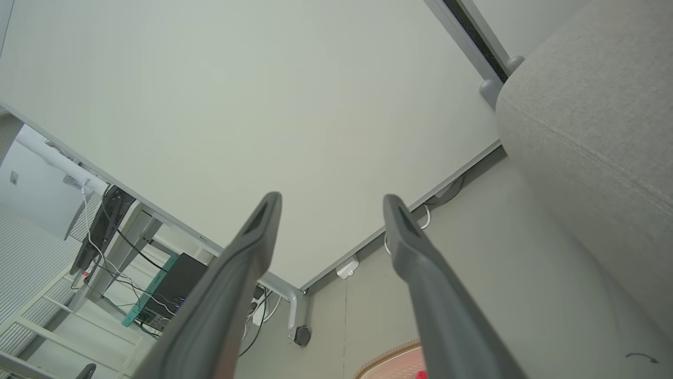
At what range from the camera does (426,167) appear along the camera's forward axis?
0.755 meters

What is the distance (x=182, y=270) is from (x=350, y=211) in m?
1.739

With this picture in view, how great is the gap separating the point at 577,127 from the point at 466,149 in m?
0.498

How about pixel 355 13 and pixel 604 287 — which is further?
pixel 355 13

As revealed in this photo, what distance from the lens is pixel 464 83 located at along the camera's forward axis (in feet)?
2.087

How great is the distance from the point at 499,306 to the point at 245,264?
0.615 metres

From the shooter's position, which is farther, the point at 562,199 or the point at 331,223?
the point at 331,223

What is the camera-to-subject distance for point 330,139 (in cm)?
72.1

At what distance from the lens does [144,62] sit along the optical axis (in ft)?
2.068

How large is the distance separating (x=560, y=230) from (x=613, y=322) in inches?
7.57

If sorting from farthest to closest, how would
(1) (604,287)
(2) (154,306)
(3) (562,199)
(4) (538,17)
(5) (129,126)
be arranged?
(2) (154,306) > (5) (129,126) > (4) (538,17) > (1) (604,287) > (3) (562,199)

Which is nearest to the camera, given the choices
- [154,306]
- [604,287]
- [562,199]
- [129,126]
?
[562,199]

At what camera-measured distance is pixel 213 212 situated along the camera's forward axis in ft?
2.830

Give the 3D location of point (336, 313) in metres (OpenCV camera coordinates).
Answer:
(0.007, 0.442, 0.903)

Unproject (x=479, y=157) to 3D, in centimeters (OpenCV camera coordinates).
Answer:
(41.9, -9.0, 73.6)

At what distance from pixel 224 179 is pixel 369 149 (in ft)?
1.485

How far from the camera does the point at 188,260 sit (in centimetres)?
204.7

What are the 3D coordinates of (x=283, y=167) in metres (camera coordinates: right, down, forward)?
(-0.151, -0.063, 0.768)

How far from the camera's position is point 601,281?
0.411m

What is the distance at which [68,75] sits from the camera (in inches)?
25.52

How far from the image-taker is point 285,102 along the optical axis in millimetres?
672

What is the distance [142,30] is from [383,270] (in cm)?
93.7

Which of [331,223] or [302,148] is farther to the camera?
[331,223]
